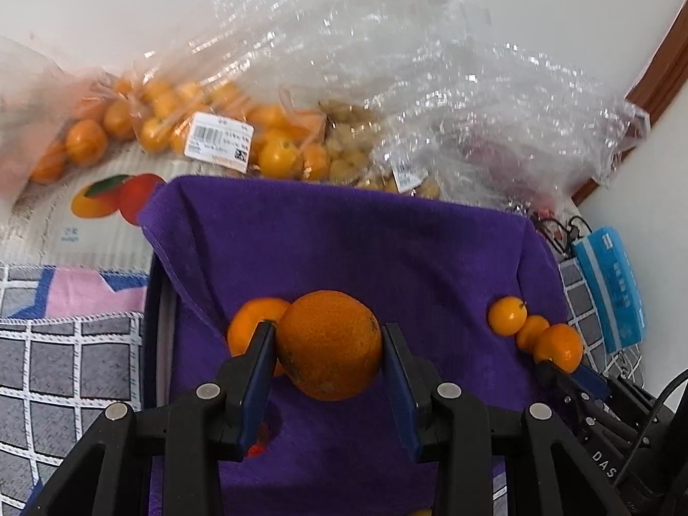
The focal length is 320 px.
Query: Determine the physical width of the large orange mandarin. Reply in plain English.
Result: The large orange mandarin is approximately 0.036 m in width.
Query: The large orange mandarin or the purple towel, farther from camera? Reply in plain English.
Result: Of the two, the large orange mandarin and the purple towel, the farther is the purple towel.
